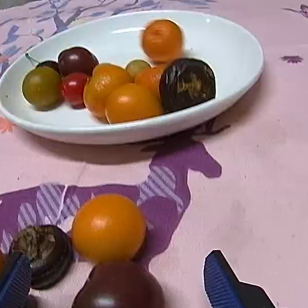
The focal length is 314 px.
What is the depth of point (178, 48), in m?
0.290
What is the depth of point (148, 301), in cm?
11.9
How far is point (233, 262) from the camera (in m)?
0.152
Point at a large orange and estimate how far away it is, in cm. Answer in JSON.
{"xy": [109, 226], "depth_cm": 15.0}
